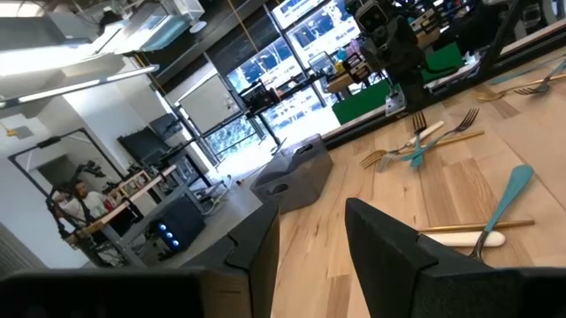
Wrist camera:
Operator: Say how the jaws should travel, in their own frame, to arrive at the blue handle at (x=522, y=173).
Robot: 10.4 inches to the right / 2.8 inches down / 8.2 inches forward
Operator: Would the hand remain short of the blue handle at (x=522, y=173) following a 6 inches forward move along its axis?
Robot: yes
